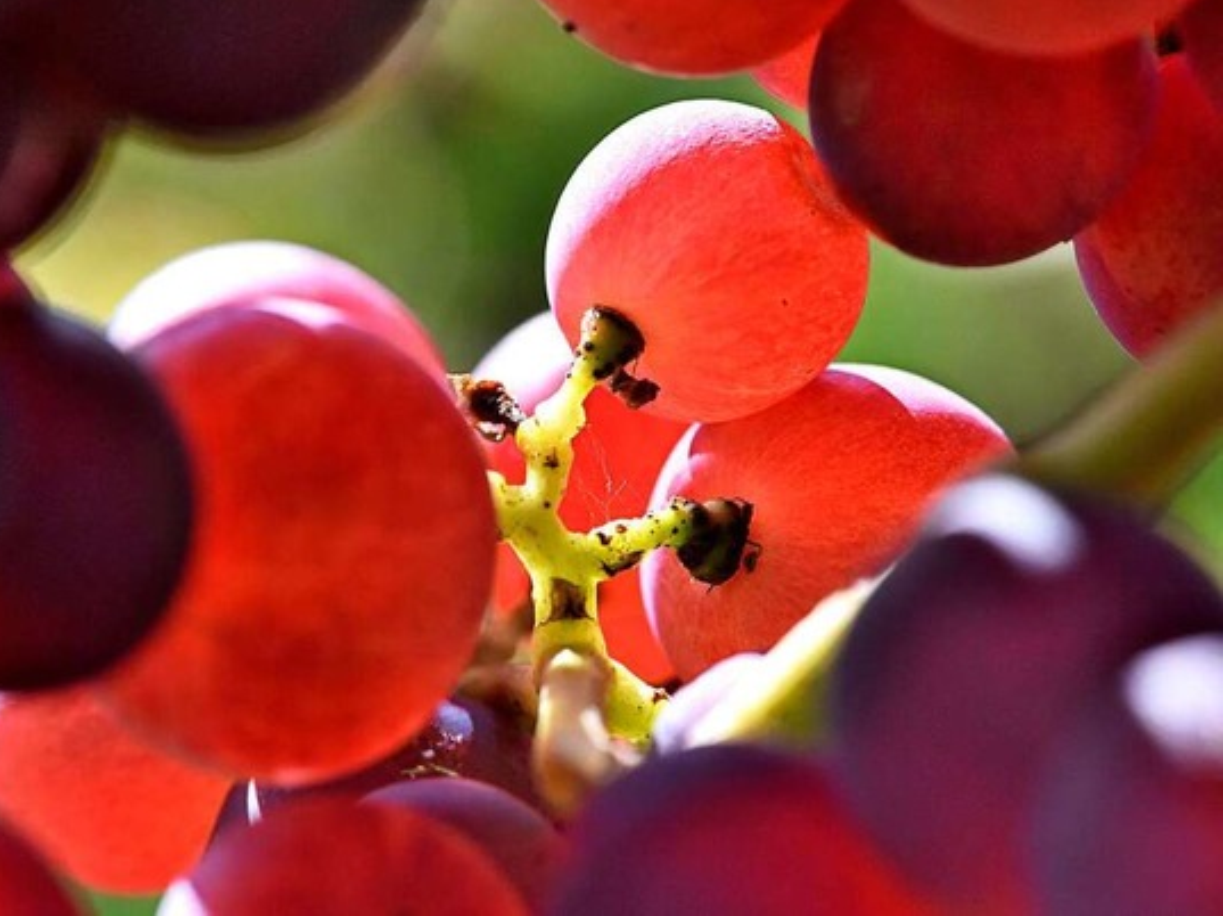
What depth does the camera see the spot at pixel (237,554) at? About 17.8 cm.
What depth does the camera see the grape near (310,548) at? About 17.8 cm.
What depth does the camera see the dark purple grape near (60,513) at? About 16.5 cm.
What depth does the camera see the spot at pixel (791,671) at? About 16.9 cm.
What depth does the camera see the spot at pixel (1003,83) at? About 19.4 cm.
